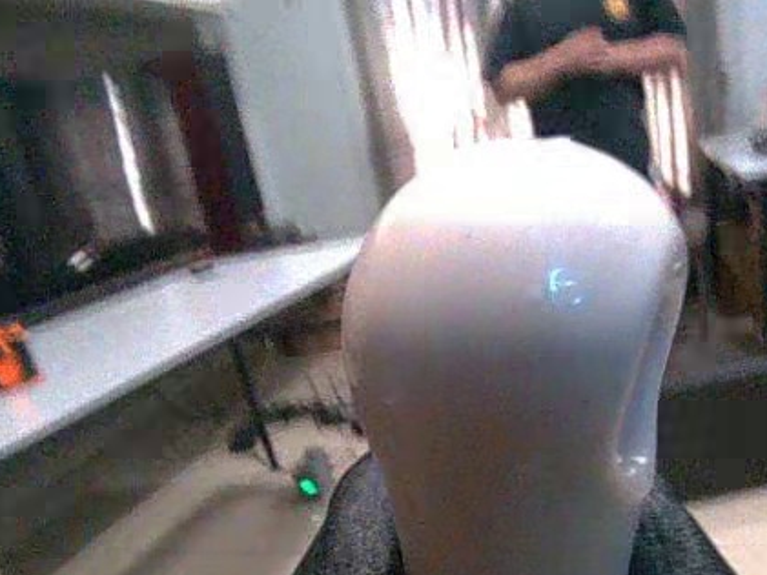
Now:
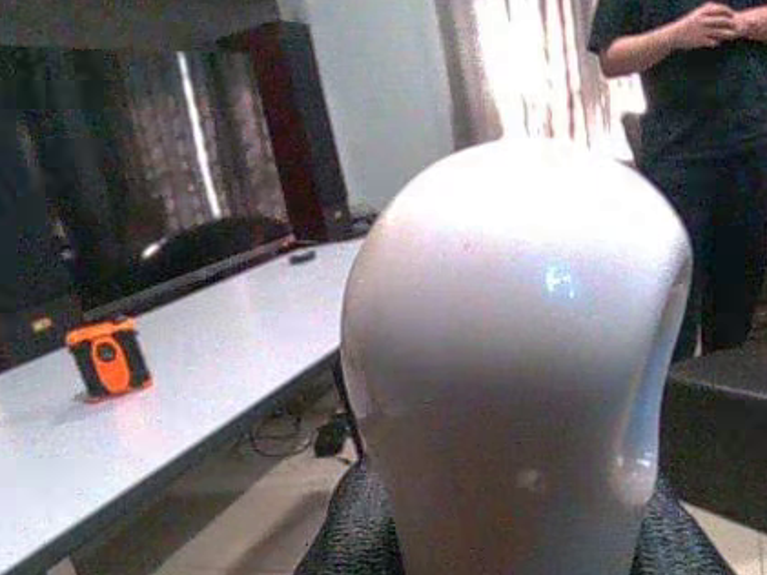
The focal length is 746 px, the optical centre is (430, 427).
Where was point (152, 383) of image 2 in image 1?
[43, 376]
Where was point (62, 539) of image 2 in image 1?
out of view
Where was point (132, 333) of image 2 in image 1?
[20, 335]
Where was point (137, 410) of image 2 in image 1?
[25, 400]
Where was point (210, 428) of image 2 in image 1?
[74, 408]
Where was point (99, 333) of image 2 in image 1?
out of view
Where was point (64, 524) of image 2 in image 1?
out of view
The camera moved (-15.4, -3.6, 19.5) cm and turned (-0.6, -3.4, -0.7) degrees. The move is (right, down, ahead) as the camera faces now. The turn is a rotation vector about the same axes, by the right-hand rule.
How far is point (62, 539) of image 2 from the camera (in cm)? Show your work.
Same point in image 1: out of view, so can't triangulate
Estimated depth ≈ 51.8 cm
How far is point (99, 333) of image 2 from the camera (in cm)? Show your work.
Same point in image 1: out of view, so can't triangulate
Estimated depth ≈ 84.7 cm
